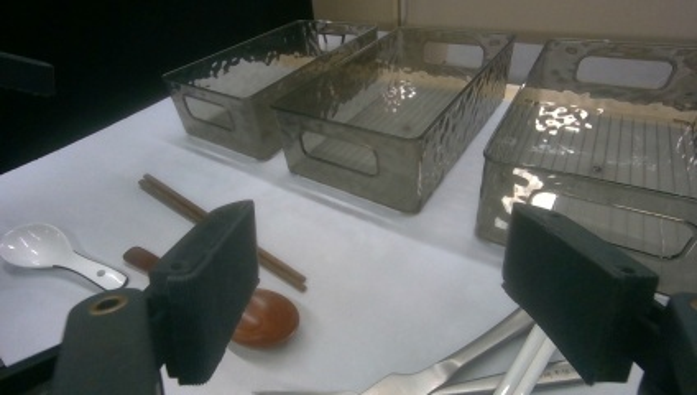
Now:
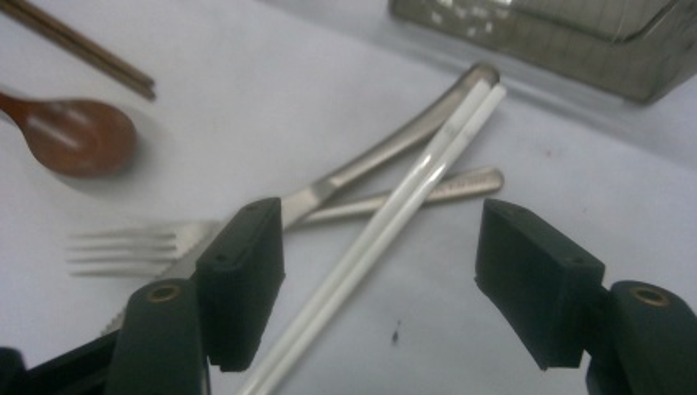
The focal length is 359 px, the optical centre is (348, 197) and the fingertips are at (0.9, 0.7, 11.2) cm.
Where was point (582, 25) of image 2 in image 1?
[631, 248]
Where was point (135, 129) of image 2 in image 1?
[298, 312]
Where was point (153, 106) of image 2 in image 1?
[304, 296]
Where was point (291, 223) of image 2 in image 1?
out of view
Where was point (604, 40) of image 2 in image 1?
[653, 256]
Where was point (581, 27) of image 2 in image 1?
[631, 249]
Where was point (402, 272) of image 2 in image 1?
out of view
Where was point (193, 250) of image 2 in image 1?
out of view
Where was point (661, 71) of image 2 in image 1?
out of view
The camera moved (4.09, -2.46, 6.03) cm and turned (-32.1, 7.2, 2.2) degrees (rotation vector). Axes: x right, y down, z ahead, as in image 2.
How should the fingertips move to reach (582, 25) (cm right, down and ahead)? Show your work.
Same point in image 1: (631, 248)
Lens distortion: small
With the camera's turn undone = (631, 248) rotated by (32.1, -7.2, -2.2) degrees = (582, 31)
Shift in y = 31 - 25 = 6 px, too small to triangulate
Depth ≈ 15.7 cm
Right of the camera ≈ 10.4 cm
Down from the camera ≈ -7.6 cm
From the fingertips = (right, down, depth) - fingertips = (10.4, -7.6, 15.7) - (0.9, 0.7, 11.2) = (9.5, -8.3, 4.5) cm
Between the fingers? no
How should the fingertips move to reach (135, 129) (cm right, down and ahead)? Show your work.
Same point in image 1: (298, 312)
Lens distortion: small
With the camera's turn undone = (298, 312) rotated by (32.1, -7.2, -2.2) degrees = (252, 108)
Shift in x = 252 - 135 = 117 px
Pixels from centre = 252 - 348 = -96 px
Depth = (focal length · move right - pixels from centre · move ahead) / shift = (359 · 4.09 - (-96) · 6.03) / 117 = (1468.31 - (-578.88)) / 117 = 2047.19 / 117 = 17.5 cm
Right of the camera = (x - centre x) · depth / focal length = (135 - 348) · 17.5 / 359 = -10.4 cm
Down from the camera = (y - centre y) · depth / focal length = (129 - 197) · 17.5 / 359 = -3.3 cm
From the fingertips = (right, down, depth) - fingertips = (-10.4, -3.3, 17.5) - (0.9, 0.7, 11.2) = (-11.3, -4.0, 6.3) cm
Between the fingers? no
